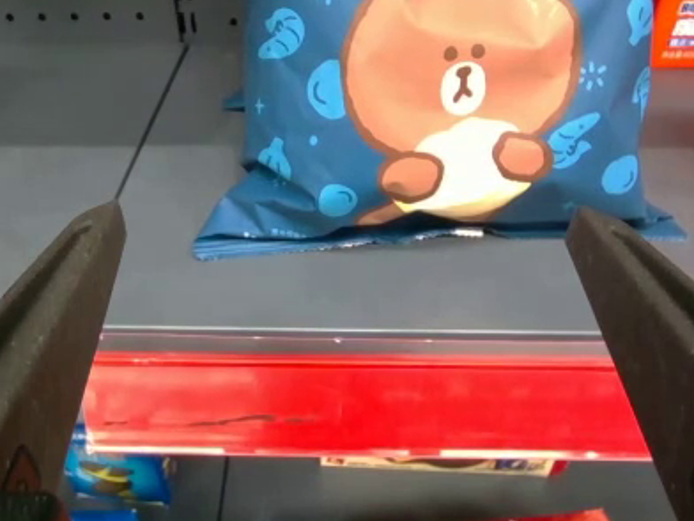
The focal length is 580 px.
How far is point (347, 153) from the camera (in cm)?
21.7
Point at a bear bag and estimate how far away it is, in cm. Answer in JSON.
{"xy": [455, 82], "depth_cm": 20.8}
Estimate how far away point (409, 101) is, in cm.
21.0
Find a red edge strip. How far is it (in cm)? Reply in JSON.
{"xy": [363, 392], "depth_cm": 21.5}
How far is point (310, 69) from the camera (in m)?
0.212
